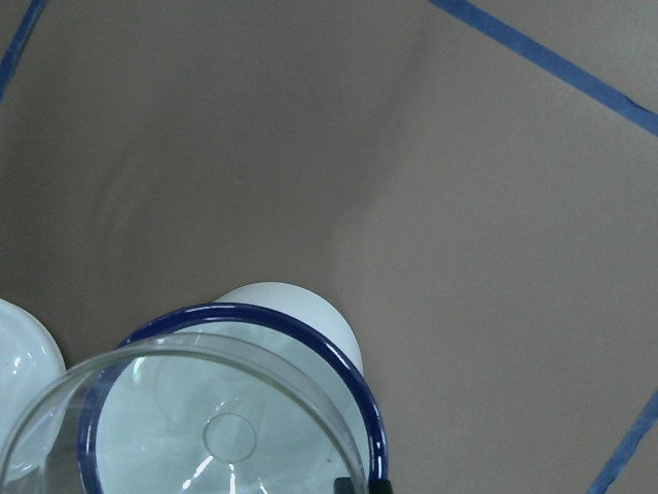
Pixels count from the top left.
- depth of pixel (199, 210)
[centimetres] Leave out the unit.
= 26.2
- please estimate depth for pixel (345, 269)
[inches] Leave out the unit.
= 10.2
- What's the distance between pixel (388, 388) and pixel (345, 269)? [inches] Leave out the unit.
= 2.8
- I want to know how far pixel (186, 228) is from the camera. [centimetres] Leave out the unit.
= 26.3
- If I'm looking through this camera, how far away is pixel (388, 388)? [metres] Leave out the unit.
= 0.264
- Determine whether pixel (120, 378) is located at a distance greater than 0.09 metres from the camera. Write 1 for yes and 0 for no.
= 1
